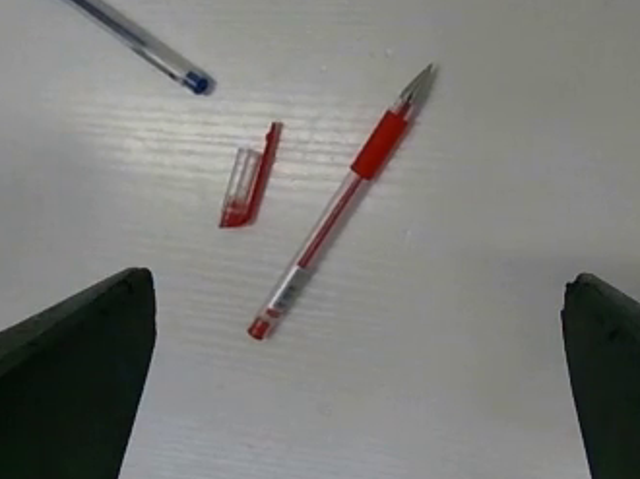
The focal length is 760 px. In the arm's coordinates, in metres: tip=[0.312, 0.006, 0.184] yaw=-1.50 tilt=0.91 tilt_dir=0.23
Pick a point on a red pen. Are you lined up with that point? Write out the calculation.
Red pen: at (340, 202)
Spot straight below the gripper: (458, 245)
Gap right in the picture ~ -0.048 m
Gap up in the picture ~ 0.017 m
Picture right, in the arm's axes = (cos(yaw), sin(yaw)) = (cos(-1.50), sin(-1.50)) = (0.071, -0.997)
Picture up, in the arm's axes = (-sin(yaw), cos(yaw)) = (0.997, 0.071)
Move = gap right * picture right + gap up * picture up = -0.048 * (0.071, -0.997) + 0.017 * (0.997, 0.071) = (0.014, 0.049) m
New position = tip + move = (0.312, 0.006) + (0.014, 0.049) = (0.326, 0.055) m
Distance to move = sqrt(0.014**2 + 0.049**2) = 0.051 m
Lined up (within 0.02 m)? 0.051 >= 0.02, so no
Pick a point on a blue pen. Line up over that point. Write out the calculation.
Blue pen: at (97, 14)
Spot straight below the gripper: (458, 245)
Gap right in the picture ~ -0.160 m
Gap up in the picture ~ 0.102 m
Picture right, in the arm's axes = (cos(yaw), sin(yaw)) = (cos(-1.50), sin(-1.50)) = (0.071, -0.997)
Picture up, in the arm's axes = (-sin(yaw), cos(yaw)) = (0.997, 0.071)
Move = gap right * picture right + gap up * picture up = -0.160 * (0.071, -0.997) + 0.102 * (0.997, 0.071) = (0.090, 0.167) m
New position = tip + move = (0.312, 0.006) + (0.090, 0.167) = (0.402, 0.173) m
Distance to move = sqrt(0.090**2 + 0.167**2) = 0.190 m
Already lined up (within 0.02 m)? 0.190 >= 0.02, so no
